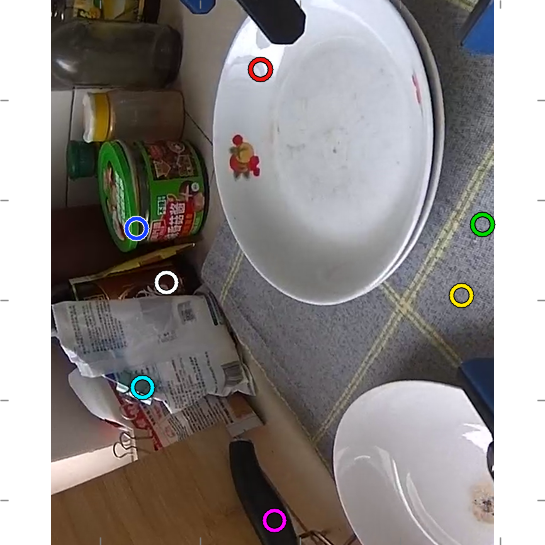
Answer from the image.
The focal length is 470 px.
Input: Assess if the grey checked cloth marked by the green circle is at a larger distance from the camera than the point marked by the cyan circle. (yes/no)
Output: No.
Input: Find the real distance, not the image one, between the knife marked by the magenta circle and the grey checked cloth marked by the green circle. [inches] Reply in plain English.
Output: About 9.8 inches, straight-line.
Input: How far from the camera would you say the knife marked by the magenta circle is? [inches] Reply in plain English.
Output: I'd estimate 12.2 inches.
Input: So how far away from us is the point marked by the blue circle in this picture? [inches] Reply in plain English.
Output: 15.5 inches.
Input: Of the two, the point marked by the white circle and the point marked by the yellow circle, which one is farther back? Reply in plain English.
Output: It's the point marked by the white circle.
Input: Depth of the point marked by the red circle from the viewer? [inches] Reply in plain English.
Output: It's 11.2 inches away.
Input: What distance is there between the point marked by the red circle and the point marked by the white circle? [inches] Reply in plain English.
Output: I get 9.5 inches.
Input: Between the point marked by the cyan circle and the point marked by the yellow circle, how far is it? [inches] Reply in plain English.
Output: My estimate is 10.9 inches.
